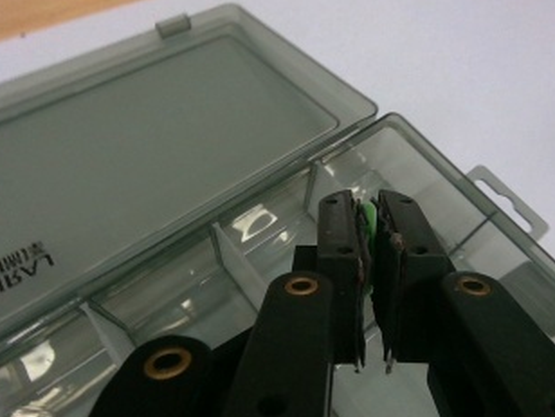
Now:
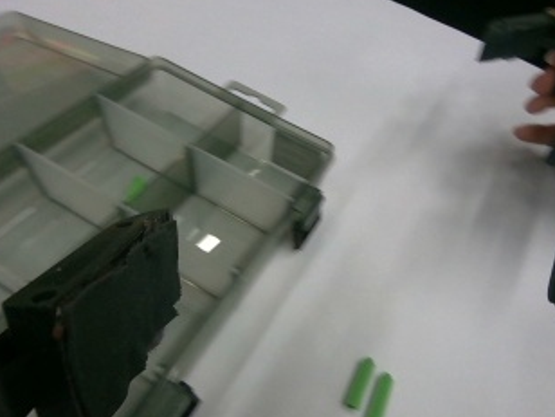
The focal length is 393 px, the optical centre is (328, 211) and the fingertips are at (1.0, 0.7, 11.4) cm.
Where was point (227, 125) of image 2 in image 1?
[471, 242]
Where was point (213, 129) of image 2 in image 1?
[457, 246]
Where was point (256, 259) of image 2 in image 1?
out of view
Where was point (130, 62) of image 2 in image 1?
[352, 102]
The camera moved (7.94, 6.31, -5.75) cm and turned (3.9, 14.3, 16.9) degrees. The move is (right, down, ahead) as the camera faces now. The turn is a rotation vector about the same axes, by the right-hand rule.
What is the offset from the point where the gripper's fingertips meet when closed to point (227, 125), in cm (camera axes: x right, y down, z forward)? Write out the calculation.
In image 1: (471, 242)
Lens distortion: small
Corrected for the turn = (471, 242) rotated by (-3.9, -14.3, -16.9) degrees = (375, 239)
Parallax in x = 375 − 227 = 148 px
Pixels from centre = 375 − 328 = 47 px
Depth = (focal length × move right − pixels from centre × move ahead) / parallax = (393 × 7.94 − 47 × (-5.75)) / 148 = (3120.42 − (-270.25)) / 148 = 3390.67 / 148 = 22.9 cm
Right of the camera = (x − centre x) × depth / focal length = (227 − 328) × 22.9 / 393 = -5.9 cm
Down from the camera = (y − centre y) × depth / focal length = (125 − 211) × 22.9 / 393 = -5.0 cm
Offset = (right, down, depth) − fingertips = (-5.9, -5.0, 22.9) − (1.0, 0.7, 11.4) = (-6.9, -5.7, 11.5) cm
Between the fingers? no
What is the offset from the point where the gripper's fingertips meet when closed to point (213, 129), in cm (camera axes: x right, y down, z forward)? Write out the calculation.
In image 1: (457, 246)
Lens distortion: small
Corrected for the turn = (457, 246) rotated by (-3.9, -14.3, -16.9) degrees = (364, 247)
Parallax in x = 364 − 213 = 151 px
Pixels from centre = 364 − 328 = 36 px
Depth = (focal length × move right − pixels from centre × move ahead) / parallax = (393 × 7.94 − 36 × (-5.75)) / 151 = (3120.42 − (-207)) / 151 = 3327.42 / 151 = 22.0 cm
Right of the camera = (x − centre x) × depth / focal length = (213 − 328) × 22.0 / 393 = -6.4 cm
Down from the camera = (y − centre y) × depth / focal length = (129 − 211) × 22.0 / 393 = -4.6 cm
Offset = (right, down, depth) − fingertips = (-6.4, -4.6, 22.0) − (1.0, 0.7, 11.4) = (-7.4, -5.3, 10.6) cm
Between the fingers? no
